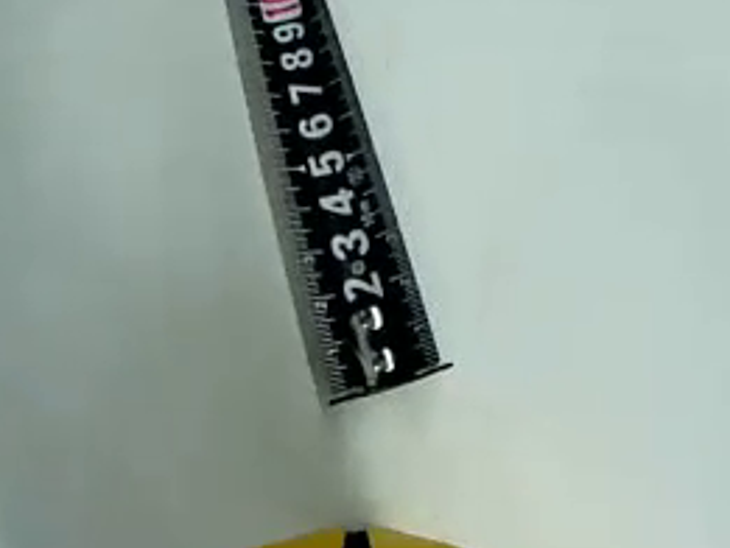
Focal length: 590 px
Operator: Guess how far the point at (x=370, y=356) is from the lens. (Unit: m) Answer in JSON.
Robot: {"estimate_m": 0.127}
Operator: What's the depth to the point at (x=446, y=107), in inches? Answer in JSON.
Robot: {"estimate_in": 5.9}
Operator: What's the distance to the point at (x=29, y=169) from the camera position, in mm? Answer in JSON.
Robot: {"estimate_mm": 153}
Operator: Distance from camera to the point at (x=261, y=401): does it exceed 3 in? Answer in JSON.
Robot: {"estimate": true}
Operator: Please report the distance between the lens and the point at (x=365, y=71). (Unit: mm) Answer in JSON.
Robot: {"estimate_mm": 152}
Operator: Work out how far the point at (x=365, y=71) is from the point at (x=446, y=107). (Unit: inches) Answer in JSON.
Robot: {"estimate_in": 1.0}
